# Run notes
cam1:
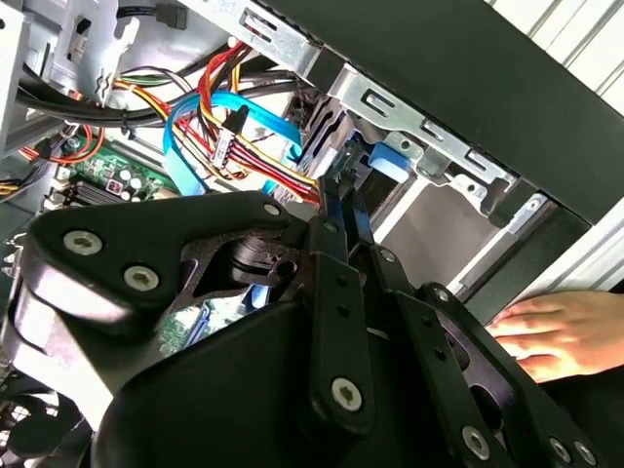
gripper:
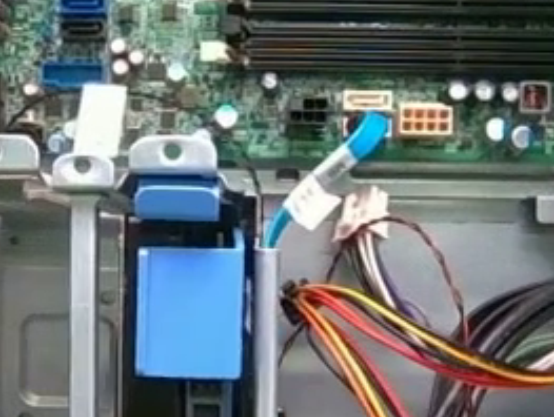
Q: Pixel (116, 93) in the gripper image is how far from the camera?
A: Around 24.8 cm
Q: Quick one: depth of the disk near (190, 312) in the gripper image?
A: Around 16.4 cm
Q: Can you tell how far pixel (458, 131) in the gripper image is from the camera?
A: Around 31.1 cm
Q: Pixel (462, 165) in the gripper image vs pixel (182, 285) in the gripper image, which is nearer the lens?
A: Pixel (182, 285) in the gripper image
